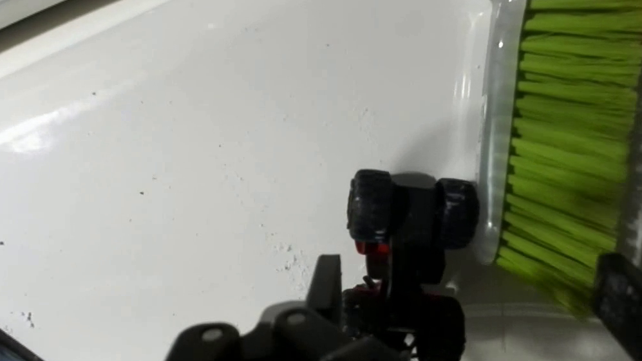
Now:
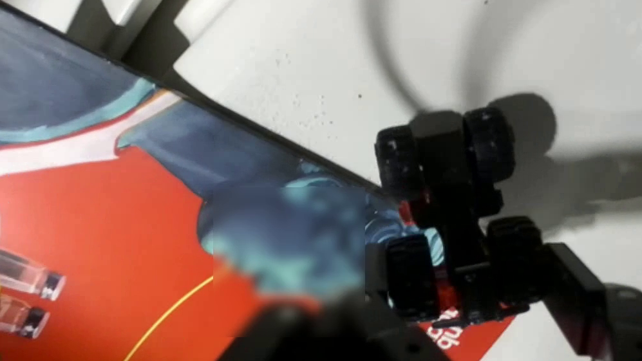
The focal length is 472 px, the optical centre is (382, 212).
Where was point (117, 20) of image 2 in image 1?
out of view
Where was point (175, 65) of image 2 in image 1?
out of view
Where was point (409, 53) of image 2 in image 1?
[63, 219]
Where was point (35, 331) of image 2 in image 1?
out of view
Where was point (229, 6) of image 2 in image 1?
out of view
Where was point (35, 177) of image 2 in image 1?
out of view
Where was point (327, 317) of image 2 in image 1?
on the gripper
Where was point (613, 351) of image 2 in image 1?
on the gripper
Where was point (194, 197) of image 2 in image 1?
out of view
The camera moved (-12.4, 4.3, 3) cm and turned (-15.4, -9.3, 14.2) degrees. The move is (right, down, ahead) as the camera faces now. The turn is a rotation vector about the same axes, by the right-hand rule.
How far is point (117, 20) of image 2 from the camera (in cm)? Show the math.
Match in image 1: out of view, so can't triangulate
Depth ≈ 21.1 cm
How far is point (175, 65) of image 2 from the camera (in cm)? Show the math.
Match in image 1: out of view, so can't triangulate
Depth ≈ 20.5 cm
